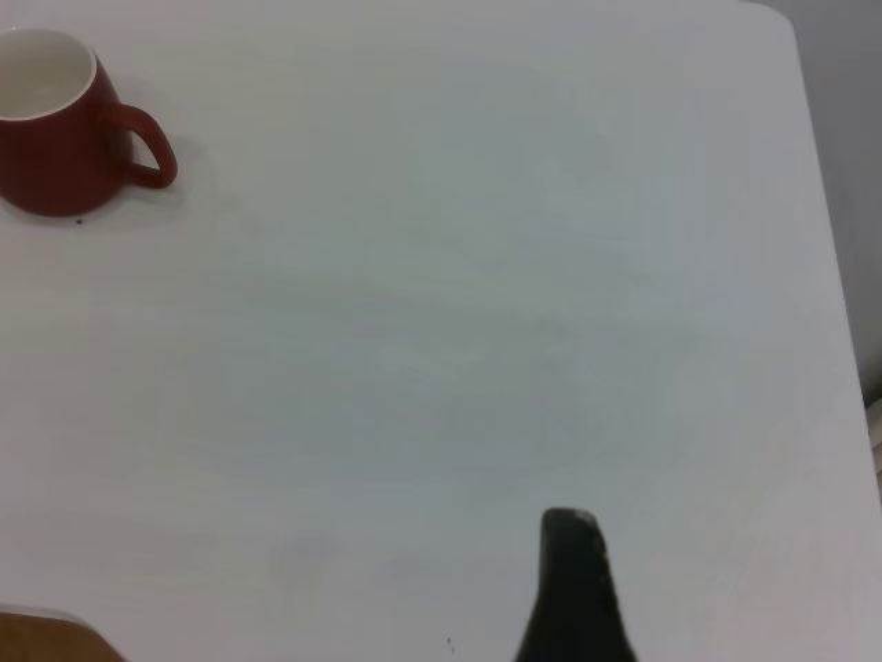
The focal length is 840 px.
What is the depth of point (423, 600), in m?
0.457
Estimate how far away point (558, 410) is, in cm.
52.0
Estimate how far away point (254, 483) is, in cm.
48.1
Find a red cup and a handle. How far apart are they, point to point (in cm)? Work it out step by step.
Red cup: at (65, 124), depth ≈ 47.7 cm
Handle: at (130, 117), depth ≈ 50.3 cm
Difference across the image ≈ 2.9 cm
Depth difference = 50.3 − 47.7 = 2.6 cm
Total distance = √(difference across the image² + depth difference²) = √(2.9² + 2.6²) = 3.9 cm
